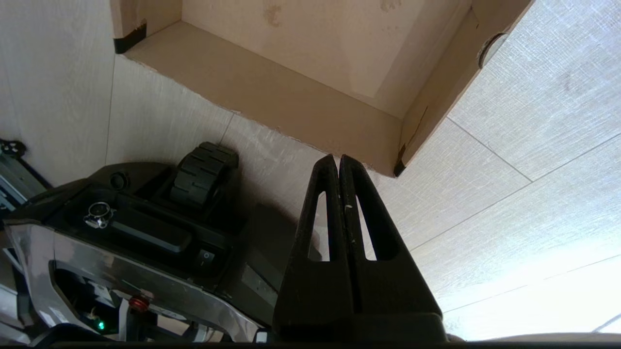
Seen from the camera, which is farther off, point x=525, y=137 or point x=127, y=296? Point x=127, y=296.
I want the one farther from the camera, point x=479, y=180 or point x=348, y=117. Point x=479, y=180.
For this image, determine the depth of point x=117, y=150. 61.9 centimeters.
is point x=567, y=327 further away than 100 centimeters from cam No.
